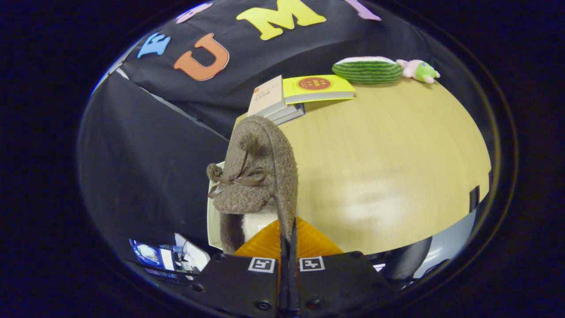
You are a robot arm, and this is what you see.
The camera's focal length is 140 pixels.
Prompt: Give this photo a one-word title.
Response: Tabletop

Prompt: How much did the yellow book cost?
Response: I can't tell its price from the photo.

Prompt: Need depth of pixel [186, 174] from the camera. No need to be exact. Spell it out.
Response: Eight hundred nine millimetres

Prompt: Estimate the distance between the camera and the point @ [367, 70]. No need to be exact. Spell it out.
Response: Three hundred fifty-two millimetres

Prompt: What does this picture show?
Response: A fisheye view from a gripper shows a fuzzy brown slipper-like item with a bow held over a light wooden table, with books, a green striped object, a pink and green toy and colourful letters on dark fabric beyond.

